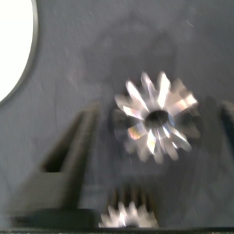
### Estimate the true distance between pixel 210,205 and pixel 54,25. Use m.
Estimated: 0.178 metres.

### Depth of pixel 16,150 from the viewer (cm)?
About 16.7 centimetres.

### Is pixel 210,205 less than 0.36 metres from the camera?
Yes

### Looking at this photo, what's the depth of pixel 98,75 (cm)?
It's 14.4 centimetres away.

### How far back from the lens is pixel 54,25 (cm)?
13.8 centimetres, roughly.

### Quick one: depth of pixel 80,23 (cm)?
The depth is 13.6 centimetres.

